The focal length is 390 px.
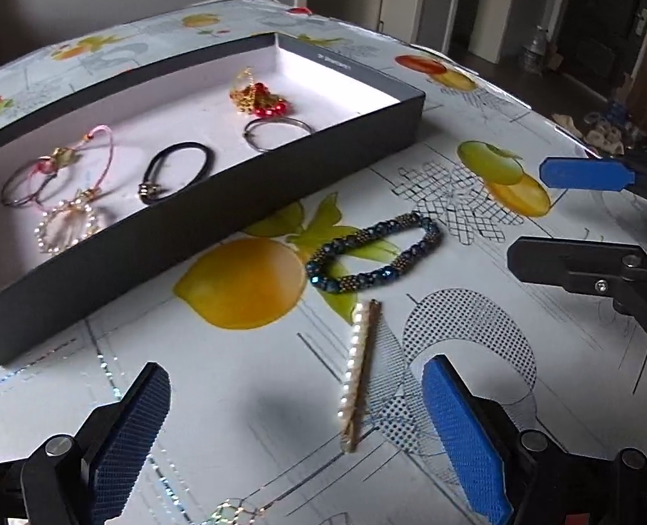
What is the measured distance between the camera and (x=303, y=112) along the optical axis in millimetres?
279

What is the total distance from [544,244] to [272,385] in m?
0.116

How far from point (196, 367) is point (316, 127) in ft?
0.616

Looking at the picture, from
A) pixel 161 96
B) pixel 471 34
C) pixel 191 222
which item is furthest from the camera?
pixel 471 34

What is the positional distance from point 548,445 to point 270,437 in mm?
96

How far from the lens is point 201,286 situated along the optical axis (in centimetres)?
17.2

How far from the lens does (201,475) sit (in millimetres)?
117

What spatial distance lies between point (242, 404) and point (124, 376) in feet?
0.167

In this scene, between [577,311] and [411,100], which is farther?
[411,100]

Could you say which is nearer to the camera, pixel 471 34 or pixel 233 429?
pixel 233 429

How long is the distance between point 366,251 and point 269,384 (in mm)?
85

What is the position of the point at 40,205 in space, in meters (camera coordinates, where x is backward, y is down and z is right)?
(-0.195, -0.037, -0.178)

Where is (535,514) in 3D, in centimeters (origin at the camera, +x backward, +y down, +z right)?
(-5.1, 4.5, 3.9)

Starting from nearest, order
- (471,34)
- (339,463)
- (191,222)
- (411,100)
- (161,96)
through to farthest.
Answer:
(339,463) < (191,222) < (411,100) < (161,96) < (471,34)

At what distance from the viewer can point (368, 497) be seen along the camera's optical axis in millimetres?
118

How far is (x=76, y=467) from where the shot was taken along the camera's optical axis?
6.2 cm

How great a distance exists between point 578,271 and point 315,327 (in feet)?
0.355

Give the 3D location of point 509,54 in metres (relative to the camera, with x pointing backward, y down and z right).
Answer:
(-2.844, -1.874, 1.716)

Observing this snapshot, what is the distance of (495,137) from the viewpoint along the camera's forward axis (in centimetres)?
29.2

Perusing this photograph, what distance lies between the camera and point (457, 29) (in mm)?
2684

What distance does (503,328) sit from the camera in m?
0.170

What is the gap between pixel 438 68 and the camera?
1.267ft

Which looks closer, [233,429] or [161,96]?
[233,429]
